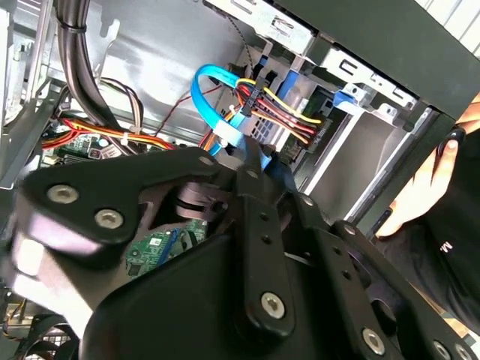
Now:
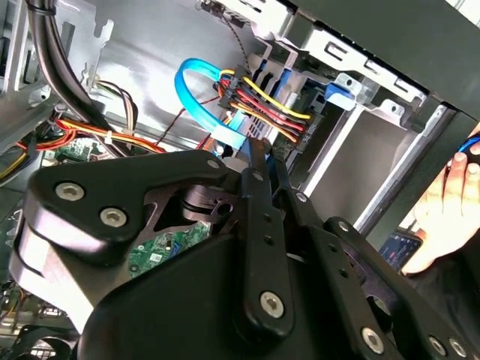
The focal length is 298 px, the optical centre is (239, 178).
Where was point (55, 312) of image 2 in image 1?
hidden
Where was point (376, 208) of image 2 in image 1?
[370, 194]
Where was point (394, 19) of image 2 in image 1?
[398, 39]
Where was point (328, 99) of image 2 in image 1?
[336, 105]
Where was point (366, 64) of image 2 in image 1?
[371, 77]
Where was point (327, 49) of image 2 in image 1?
[341, 66]
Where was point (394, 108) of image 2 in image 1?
[389, 110]
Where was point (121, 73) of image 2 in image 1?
[118, 66]
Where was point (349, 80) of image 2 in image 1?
[355, 88]
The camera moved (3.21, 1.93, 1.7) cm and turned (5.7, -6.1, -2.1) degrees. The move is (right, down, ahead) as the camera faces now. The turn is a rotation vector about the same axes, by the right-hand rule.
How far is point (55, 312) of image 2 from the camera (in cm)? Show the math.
In image 1: hidden, so can't triangulate
Depth by eye: about 35.9 cm
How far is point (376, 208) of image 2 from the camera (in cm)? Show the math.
In image 1: (370, 194)
Lens distortion: small
Corrected for the turn = (370, 194) rotated by (-5.7, 6.1, 2.1) degrees = (410, 231)
Disparity in x = 410 - 376 = 34 px
Pixels from centre = 410 - 239 = 171 px
Depth = (focal length * move right - pixels from centre * move ahead) / disparity = (298 * 3.21 - 171 * 1.7) / 34 = (956.58 - 290.7) / 34 = 665.88 / 34 = 19.6 cm
